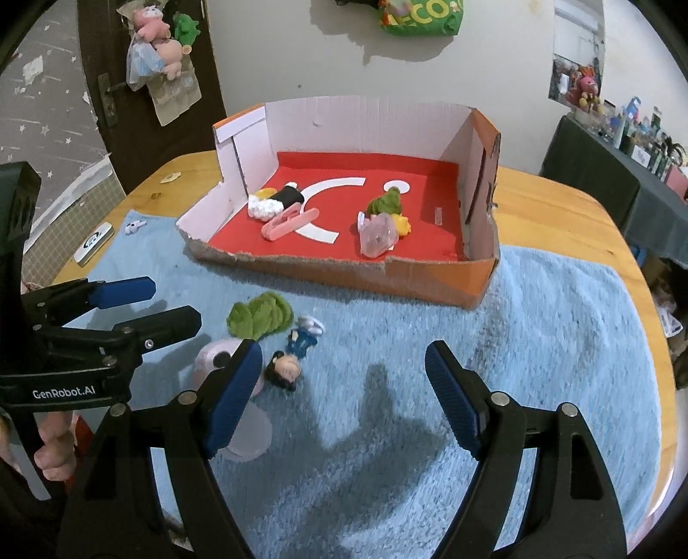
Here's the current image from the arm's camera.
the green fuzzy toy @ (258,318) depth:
16.4cm
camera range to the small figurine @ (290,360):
15.8cm
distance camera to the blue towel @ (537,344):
15.5cm
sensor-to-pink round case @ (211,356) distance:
15.5cm
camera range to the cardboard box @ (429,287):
17.8cm
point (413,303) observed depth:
19.9cm
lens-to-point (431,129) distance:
27.4cm
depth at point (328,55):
93.0cm
